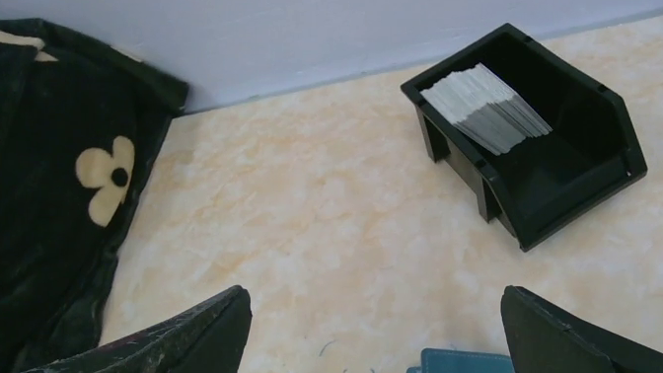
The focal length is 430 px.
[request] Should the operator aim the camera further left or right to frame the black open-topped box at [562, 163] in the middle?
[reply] Right
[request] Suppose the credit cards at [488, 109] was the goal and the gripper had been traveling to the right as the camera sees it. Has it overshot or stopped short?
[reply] Stopped short
